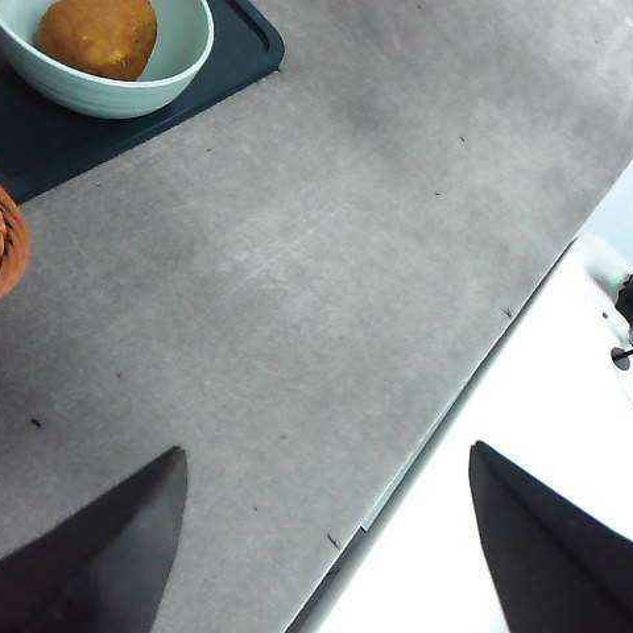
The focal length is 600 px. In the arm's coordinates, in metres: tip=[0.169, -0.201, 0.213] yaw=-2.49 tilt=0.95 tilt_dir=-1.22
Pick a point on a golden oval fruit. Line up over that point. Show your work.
Golden oval fruit: pixel (98, 37)
Where the gripper would land: (175, 577)
Gap right in the picture ≈ -0.085 m
Gap up in the picture ≈ 0.257 m
Picture right, in the arm's axes = (cos(yaw), sin(yaw)) = (cos(-2.49), sin(-2.49)) = (-0.795, -0.606)
Picture up, in the arm's axes = (-sin(yaw), cos(yaw)) = (0.606, -0.795)
Move = gap right × picture right + gap up × picture up = -0.085 × (-0.795, -0.606) + 0.257 × (0.606, -0.795) = (0.223, -0.153) m
Target = tip + move = (0.169, -0.201) + (0.223, -0.153) = (0.392, -0.354) m
Distance to move = √(0.223² + (-0.153)²) = 0.270 m
Lined up before the move (within 0.02 m)? 0.270 ≥ 0.02, so no
